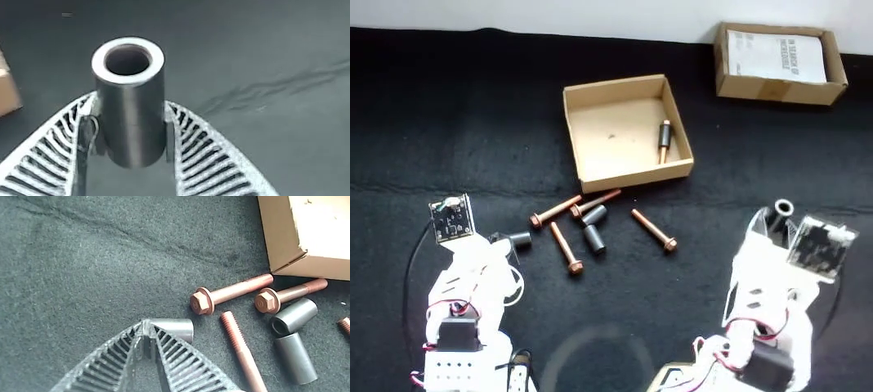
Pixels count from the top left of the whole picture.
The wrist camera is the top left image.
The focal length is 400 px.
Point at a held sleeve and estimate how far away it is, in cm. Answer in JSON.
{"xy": [130, 127], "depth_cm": 11.4}
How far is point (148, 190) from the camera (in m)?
0.26
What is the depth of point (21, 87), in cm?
31.3
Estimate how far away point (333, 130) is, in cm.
28.7
